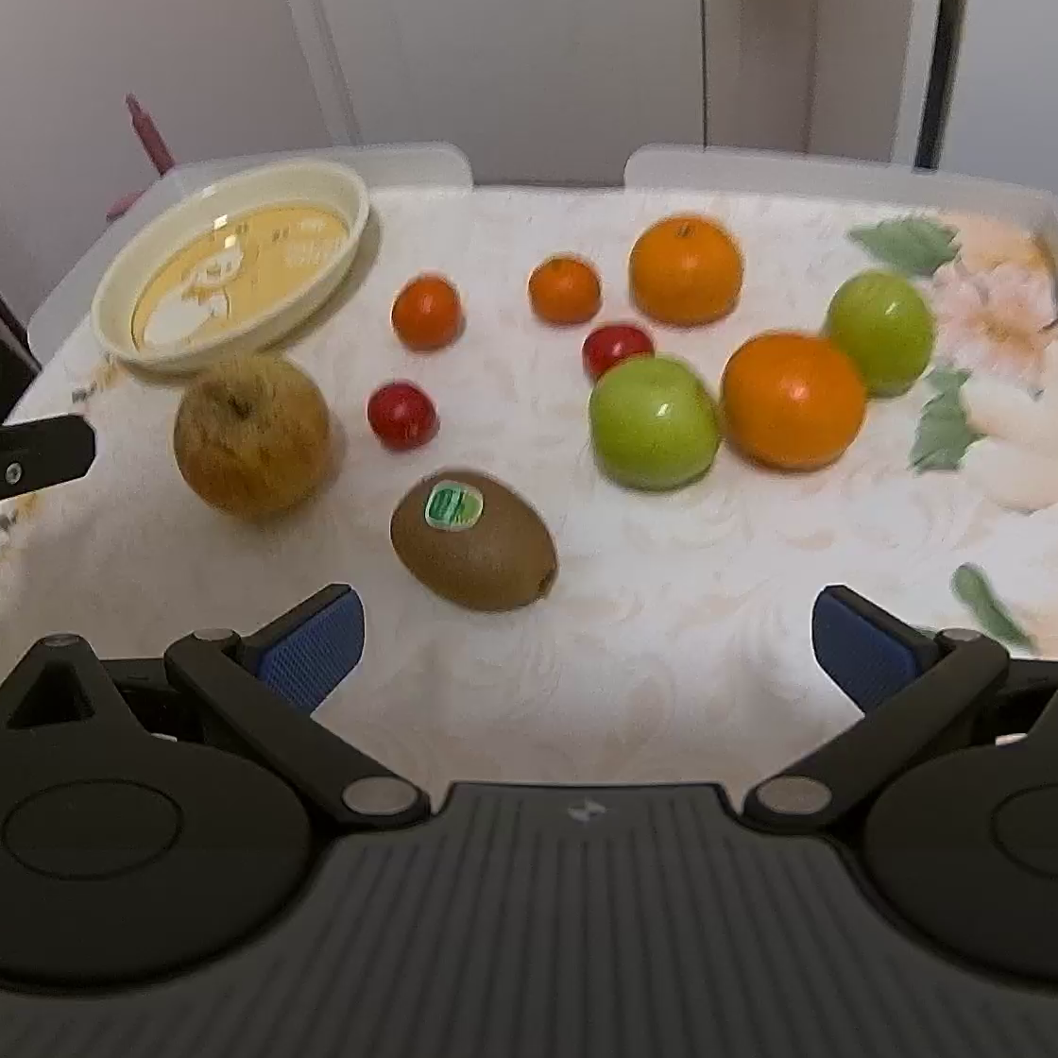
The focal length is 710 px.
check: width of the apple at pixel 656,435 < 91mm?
Yes
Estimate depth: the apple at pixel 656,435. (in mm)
About 263mm
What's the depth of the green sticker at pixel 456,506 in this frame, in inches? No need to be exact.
About 10in
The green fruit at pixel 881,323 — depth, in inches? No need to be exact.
About 11in
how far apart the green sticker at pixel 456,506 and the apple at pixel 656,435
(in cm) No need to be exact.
About 8cm
